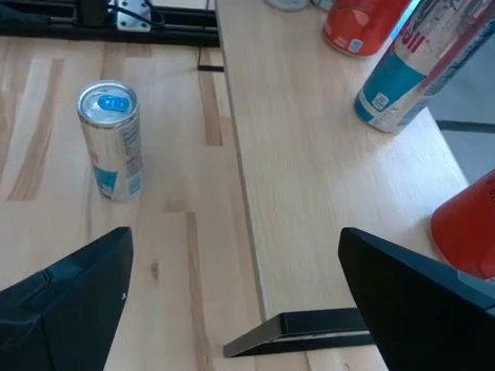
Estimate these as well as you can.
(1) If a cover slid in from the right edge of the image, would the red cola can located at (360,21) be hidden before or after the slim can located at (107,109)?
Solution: Before.
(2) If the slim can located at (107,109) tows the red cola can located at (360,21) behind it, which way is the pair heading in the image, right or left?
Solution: Left.
